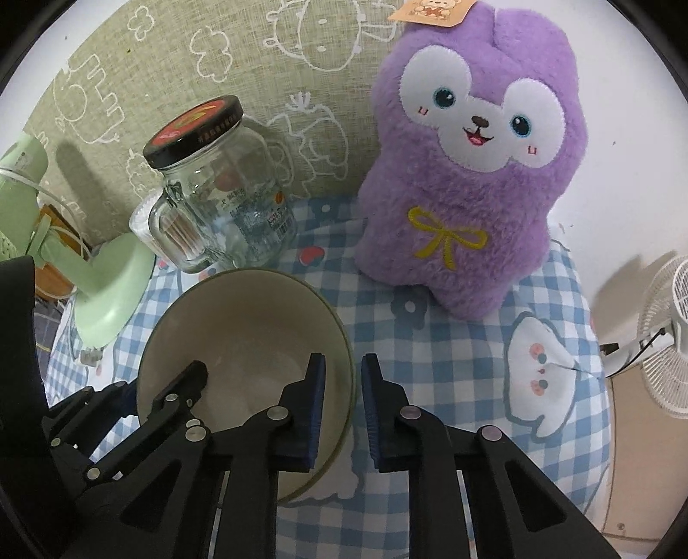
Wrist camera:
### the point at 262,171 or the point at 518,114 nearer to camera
point at 518,114

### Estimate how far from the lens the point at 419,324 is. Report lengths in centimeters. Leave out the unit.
18.4

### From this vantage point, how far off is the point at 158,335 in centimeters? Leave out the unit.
13.1

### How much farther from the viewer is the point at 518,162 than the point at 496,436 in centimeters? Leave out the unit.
3.3

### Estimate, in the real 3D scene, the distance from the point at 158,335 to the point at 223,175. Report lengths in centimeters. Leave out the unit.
10.6

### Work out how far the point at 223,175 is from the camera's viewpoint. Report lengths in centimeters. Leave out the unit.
14.1

